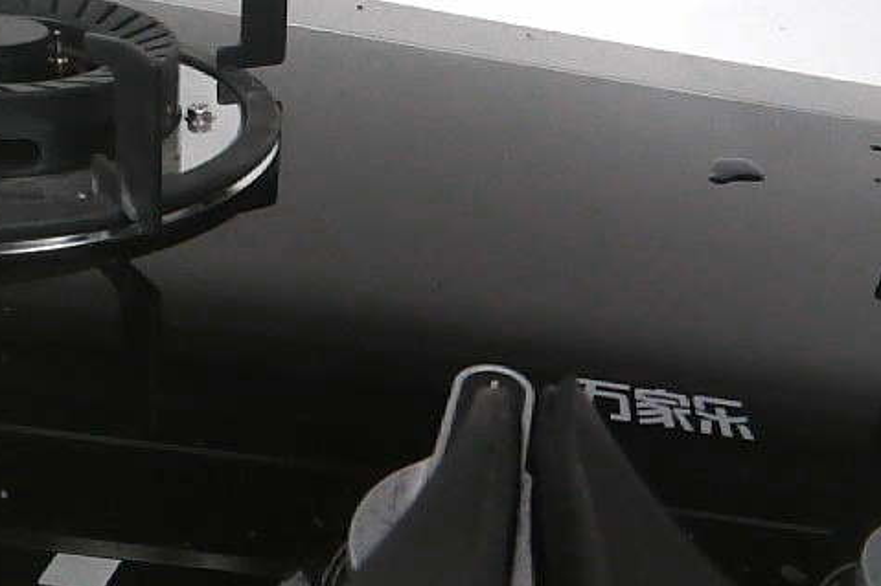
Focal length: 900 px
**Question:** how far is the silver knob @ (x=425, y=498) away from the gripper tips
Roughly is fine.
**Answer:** ~3 centimeters.

